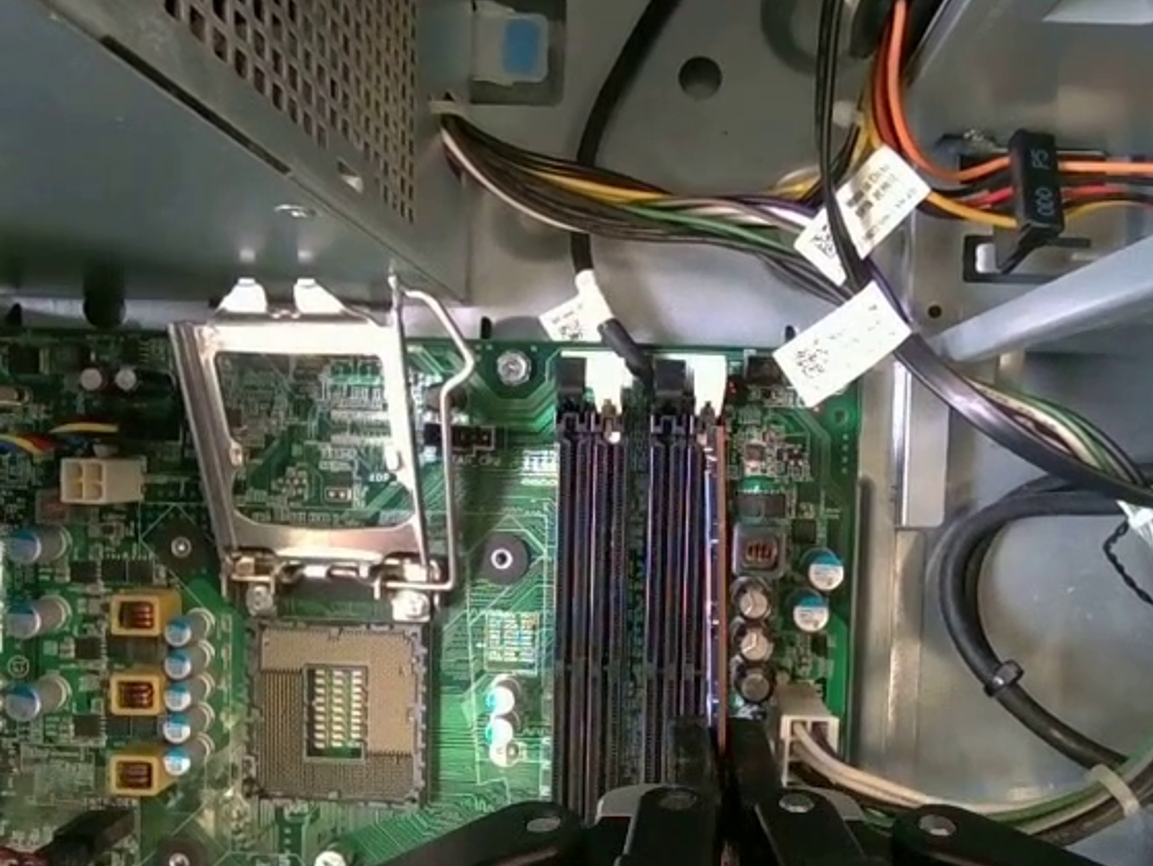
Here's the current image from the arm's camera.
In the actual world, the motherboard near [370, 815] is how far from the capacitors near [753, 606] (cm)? Around 10.3 centimetres
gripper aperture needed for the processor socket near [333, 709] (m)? Around 0.039 metres
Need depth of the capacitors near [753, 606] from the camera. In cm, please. Around 17.6 centimetres
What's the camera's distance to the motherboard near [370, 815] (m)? Around 0.190 metres
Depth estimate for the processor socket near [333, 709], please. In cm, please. Around 18.9 centimetres
